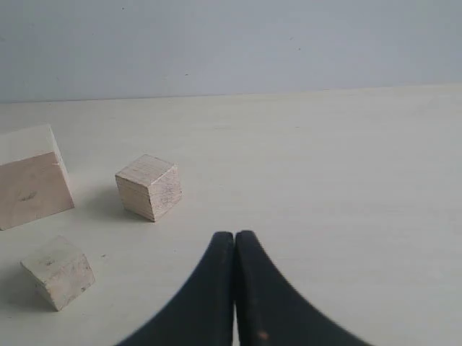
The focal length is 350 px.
Suppose the large cube at column 34, row 190 gets nudged to the right in the picture; would it end up more centred?
yes
Cropping slivers off the image's lower edge, which object is lost sooner, the small cube at column 58, row 267 or the large cube at column 34, row 190?
the small cube
Where would you grab the small cube at column 58, row 267, its right or left side, to pull it out toward the nearest side edge of the image?
left
If the robot grabbed at the view's centre and missed the large cube at column 34, row 190, which way should the next attempt move, right or left?
left
